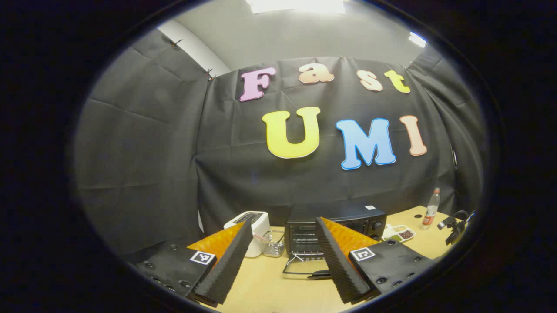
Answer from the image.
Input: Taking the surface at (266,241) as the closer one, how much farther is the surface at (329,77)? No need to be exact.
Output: 14 in
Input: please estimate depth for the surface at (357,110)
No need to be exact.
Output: 29 in
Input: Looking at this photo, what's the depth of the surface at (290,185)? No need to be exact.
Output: 30 in
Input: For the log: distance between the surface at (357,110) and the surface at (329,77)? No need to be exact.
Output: 14 in
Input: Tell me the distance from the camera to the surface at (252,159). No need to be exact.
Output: 32 in
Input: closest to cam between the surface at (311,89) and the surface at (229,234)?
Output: The surface at (229,234)
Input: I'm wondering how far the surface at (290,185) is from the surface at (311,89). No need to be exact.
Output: 29 in
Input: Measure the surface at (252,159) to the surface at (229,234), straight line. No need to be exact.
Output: 28 in
